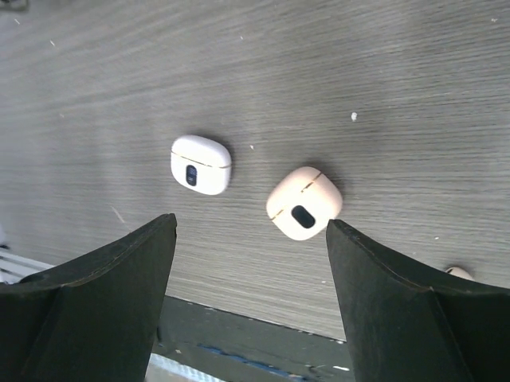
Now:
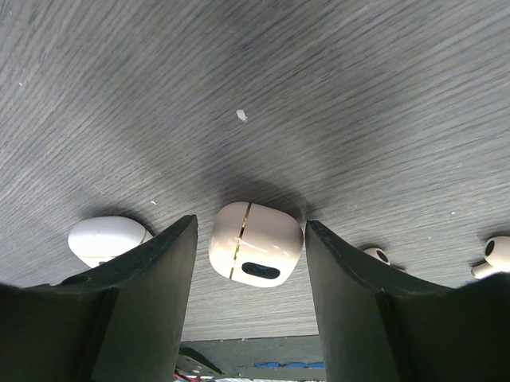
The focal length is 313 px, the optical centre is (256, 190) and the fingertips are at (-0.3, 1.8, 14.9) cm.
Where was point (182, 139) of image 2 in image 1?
[308, 113]
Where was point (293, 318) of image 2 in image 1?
[273, 298]
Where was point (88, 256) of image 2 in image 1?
[187, 158]
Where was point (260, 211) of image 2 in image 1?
[325, 181]
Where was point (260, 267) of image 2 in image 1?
[305, 214]
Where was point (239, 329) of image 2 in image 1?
[217, 295]
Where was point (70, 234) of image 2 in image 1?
[176, 139]
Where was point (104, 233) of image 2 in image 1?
[209, 147]
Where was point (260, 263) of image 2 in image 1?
[307, 210]
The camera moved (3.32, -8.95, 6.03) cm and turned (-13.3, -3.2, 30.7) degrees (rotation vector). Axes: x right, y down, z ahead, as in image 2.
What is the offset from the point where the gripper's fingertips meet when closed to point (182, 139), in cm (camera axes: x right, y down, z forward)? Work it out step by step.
Same point in image 1: (308, 113)
Lens distortion: small
Without the rotation = (308, 113) rotated by (13.3, 3.2, -30.7) degrees = (259, 9)
Shift in y = 9 - 139 = -130 px
Pixels from centre = 9 - 190 = -181 px
Depth = (focal length · move down - pixels from centre · move ahead) / shift = (313 · (-8.95) - (-181) · 6.03) / (-130) = (-2801.35 - (-1091.43)) / (-130) = -1709.92 / (-130) = 13.2 cm
Right of the camera = (x - centre x) · depth / focal length = (182 - 256) · 13.2 / 313 = -3.1 cm
Down from the camera = (y - centre y) · depth / focal length = (139 - 190) · 13.2 / 313 = -2.2 cm
From the fingertips = (right, down, depth) - fingertips = (-3.1, -2.2, 13.2) - (-0.3, 1.8, 14.9) = (-2.8, -4.0, -1.7) cm
Between the fingers? no
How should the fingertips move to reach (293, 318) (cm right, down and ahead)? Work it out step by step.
Same point in image 1: (273, 298)
Lens distortion: small
Without the rotation = (273, 298) rotated by (13.3, 3.2, -30.7) degrees = (321, 198)
Shift in y = 198 - 318 = -120 px
Pixels from centre = 198 - 190 = 8 px
Depth = (focal length · move down - pixels from centre · move ahead) / shift = (313 · (-8.95) - 8 · 6.03) / (-120) = (-2801.35 - 48.24) / (-120) = -2849.59 / (-120) = 23.7 cm
Right of the camera = (x - centre x) · depth / focal length = (293 - 256) · 23.7 / 313 = 2.8 cm
Down from the camera = (y - centre y) · depth / focal length = (318 - 190) · 23.7 / 313 = 9.7 cm
From the fingertips = (right, down, depth) - fingertips = (2.8, 9.7, 23.7) - (-0.3, 1.8, 14.9) = (3.1, 7.9, 8.8) cm
Between the fingers? no
